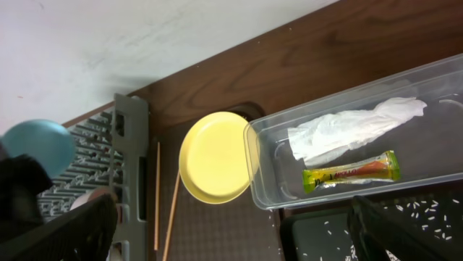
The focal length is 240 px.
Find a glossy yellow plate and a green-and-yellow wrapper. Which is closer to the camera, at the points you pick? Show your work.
Glossy yellow plate: pixel (213, 166), depth ≈ 49.3 cm
Green-and-yellow wrapper: pixel (377, 169), depth ≈ 33.8 cm
Depths: 33.8 < 49.3
Closer: green-and-yellow wrapper
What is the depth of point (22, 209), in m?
0.31
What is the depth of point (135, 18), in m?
0.46
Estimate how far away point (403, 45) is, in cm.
39.0
